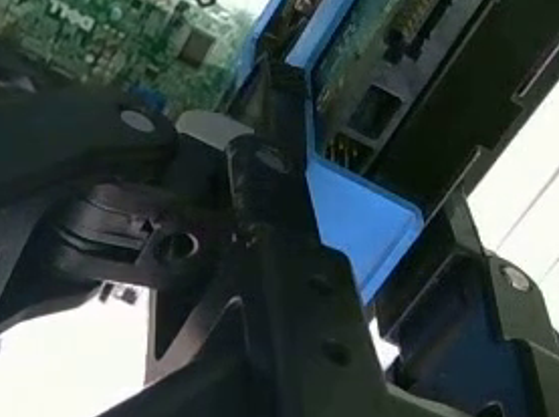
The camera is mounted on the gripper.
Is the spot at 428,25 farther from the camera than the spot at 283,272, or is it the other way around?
spot at 428,25

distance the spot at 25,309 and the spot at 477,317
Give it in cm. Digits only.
6.2

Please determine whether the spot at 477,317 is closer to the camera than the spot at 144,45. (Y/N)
Y

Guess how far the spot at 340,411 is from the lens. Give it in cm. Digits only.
7.4

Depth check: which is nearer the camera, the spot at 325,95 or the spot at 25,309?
spot at 25,309

